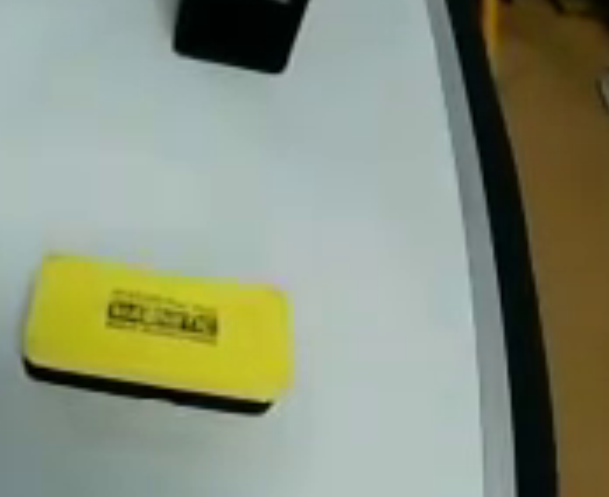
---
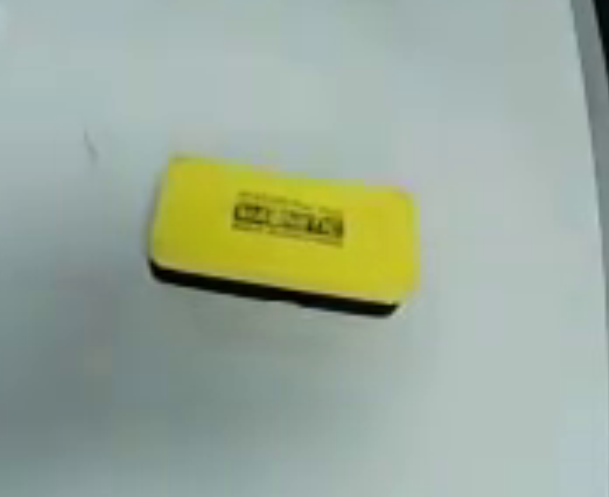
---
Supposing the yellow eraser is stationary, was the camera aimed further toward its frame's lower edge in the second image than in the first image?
Yes

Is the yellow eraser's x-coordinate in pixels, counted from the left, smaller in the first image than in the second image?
Yes

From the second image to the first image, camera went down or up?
Up

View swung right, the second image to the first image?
Yes

